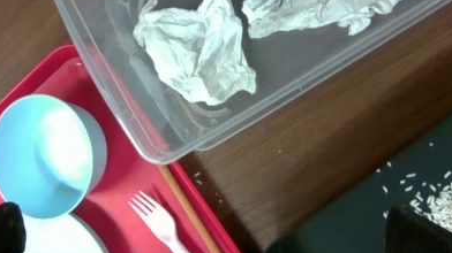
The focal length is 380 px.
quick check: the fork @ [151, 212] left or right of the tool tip left
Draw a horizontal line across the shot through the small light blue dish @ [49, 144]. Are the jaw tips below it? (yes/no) yes
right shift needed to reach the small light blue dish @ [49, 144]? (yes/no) no
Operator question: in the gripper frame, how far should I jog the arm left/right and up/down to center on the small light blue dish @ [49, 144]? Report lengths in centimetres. left: 16.6 cm / down: 15.2 cm
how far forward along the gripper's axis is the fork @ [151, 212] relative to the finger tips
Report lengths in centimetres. 20.5 cm
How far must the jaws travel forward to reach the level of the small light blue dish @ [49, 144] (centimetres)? 26.4 cm
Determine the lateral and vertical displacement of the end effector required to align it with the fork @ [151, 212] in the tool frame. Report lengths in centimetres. left: 5.1 cm / down: 19.0 cm
